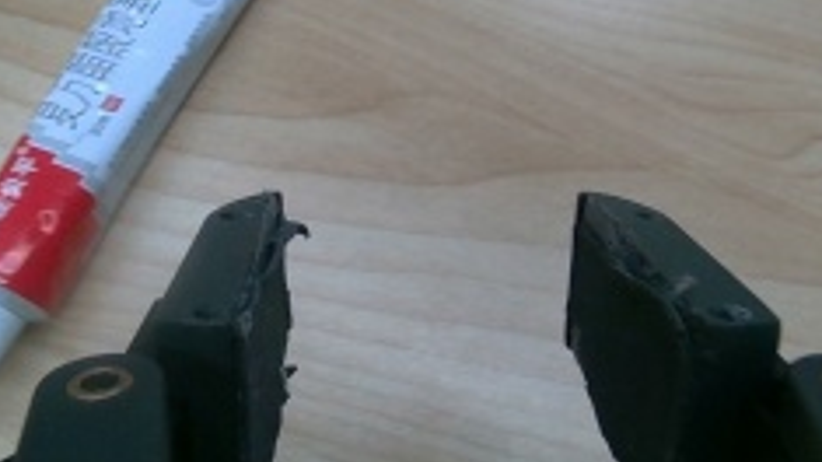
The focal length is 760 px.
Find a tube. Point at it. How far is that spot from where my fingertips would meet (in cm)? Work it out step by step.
Where the fingertips would meet: pixel (429, 257), depth ≈ 11.2 cm
Tube: pixel (110, 92), depth ≈ 15.2 cm
Forward = object depth - fingertip depth = 15.2 - 11.2 = 4.0 cm
Right of the fingertips ≈ -6.1 cm
Down from the fingertips ≈ -3.1 cm
Total distance = sqrt(forward^2 + right^2 + down^2) = sqrt(4.0^2 + (-6.1)^2 + (-3.1)^2) = 7.9 cm
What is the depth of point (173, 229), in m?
0.159
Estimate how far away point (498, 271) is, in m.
0.162
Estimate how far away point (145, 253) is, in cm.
15.6
